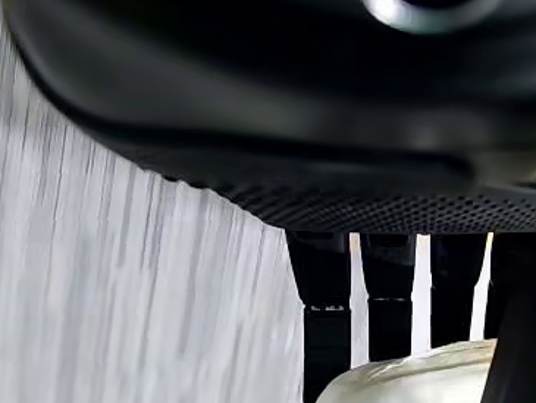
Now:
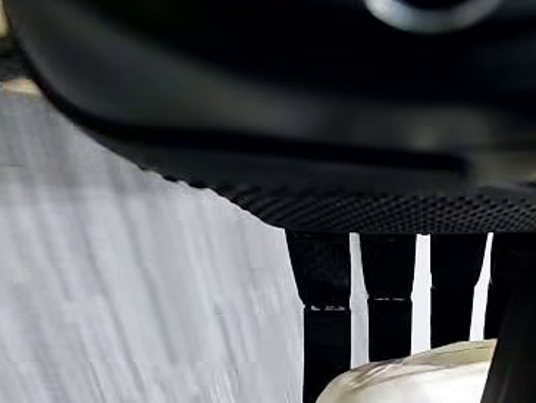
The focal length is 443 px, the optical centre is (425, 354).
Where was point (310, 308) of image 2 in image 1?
on the gripper
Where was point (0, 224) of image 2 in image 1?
[81, 189]
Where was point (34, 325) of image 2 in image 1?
[63, 281]
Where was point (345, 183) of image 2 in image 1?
on the gripper
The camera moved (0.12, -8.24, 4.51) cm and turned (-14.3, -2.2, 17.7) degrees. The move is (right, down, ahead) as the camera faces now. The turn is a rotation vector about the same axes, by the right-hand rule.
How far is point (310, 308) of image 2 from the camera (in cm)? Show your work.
In image 1: it moves with the camera, so can't triangulate
Depth ~ 13.4 cm
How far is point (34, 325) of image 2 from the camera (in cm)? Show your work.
In image 1: (63, 281)
Lens distortion: small
Without the rotation = (63, 281) rotated by (14.3, 2.2, -17.7) degrees = (54, 283)
Disparity in y = 283 - 325 = -42 px
Pixels from centre = 283 - 354 = -71 px
Depth = (focal length * move down - pixels from centre * move ahead) / disparity = (443 * (-8.24) - (-71) * 4.51) / (-42) = (-3650.32 - (-320.21)) / (-42) = -3330.11 / (-42) = 79.3 cm
